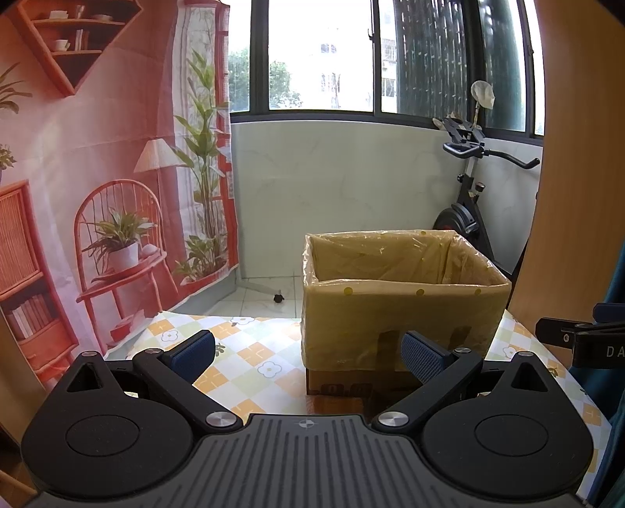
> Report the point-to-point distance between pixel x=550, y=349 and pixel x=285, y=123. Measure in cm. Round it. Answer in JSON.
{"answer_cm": 160}
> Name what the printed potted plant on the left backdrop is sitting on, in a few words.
On a red chair
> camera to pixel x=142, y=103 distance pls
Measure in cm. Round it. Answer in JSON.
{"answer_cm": 83}
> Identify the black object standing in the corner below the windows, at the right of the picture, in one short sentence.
It is an exercise bike.
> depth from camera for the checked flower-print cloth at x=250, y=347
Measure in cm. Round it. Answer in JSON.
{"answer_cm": 55}
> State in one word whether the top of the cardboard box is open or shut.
Open
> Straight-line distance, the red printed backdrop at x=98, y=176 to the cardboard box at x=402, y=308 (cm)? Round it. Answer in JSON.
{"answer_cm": 97}
